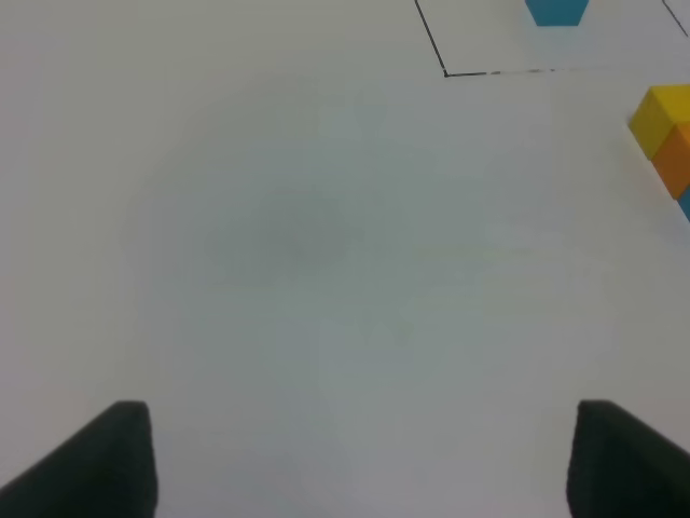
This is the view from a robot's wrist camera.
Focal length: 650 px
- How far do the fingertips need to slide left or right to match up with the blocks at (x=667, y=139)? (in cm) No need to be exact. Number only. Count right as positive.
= 22
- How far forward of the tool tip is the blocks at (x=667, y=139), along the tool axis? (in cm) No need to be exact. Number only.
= 36
